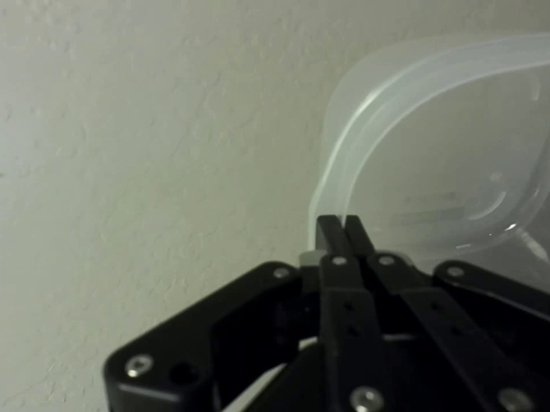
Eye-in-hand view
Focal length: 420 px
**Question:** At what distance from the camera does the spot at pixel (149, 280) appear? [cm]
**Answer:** 31.6 centimeters

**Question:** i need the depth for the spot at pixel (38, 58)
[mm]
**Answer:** 274 millimeters

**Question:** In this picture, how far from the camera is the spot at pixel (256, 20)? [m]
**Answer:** 0.323 meters

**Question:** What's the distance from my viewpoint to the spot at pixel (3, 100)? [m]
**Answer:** 0.270 meters

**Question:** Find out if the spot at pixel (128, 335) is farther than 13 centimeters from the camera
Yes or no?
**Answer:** yes

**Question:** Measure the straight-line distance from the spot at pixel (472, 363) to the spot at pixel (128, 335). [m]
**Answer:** 0.286 meters

